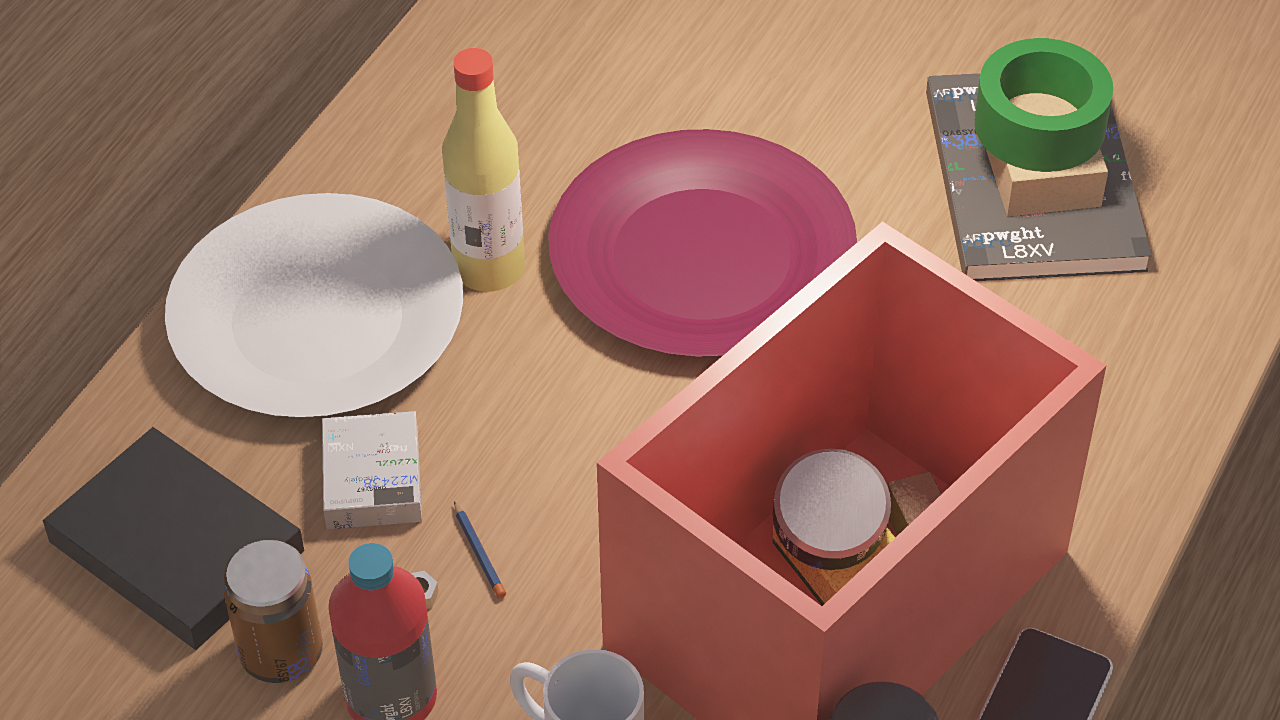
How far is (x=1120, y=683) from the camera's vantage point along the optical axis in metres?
1.86

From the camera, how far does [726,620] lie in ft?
5.55

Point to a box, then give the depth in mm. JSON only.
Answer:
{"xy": [165, 533], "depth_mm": 1892}

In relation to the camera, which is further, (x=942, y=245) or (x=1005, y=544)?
(x=942, y=245)

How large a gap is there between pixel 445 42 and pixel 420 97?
0.07 m

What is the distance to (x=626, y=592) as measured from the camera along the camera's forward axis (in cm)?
177.8

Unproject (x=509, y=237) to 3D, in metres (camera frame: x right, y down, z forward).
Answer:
(-0.106, -0.099, 2.046)

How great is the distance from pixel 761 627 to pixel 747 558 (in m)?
0.05

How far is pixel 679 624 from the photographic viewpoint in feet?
5.73

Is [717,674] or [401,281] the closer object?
[717,674]

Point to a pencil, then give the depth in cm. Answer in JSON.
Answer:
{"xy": [480, 552], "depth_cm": 190.6}

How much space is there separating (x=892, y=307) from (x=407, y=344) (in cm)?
41.3

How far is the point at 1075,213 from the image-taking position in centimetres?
210.9

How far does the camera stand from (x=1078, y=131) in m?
2.05

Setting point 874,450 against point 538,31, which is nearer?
point 874,450

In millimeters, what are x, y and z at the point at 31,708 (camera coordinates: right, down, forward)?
(-440, 252, 1829)

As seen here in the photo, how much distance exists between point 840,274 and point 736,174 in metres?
0.38

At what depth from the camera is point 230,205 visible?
3.01 meters

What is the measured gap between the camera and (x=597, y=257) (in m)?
2.10
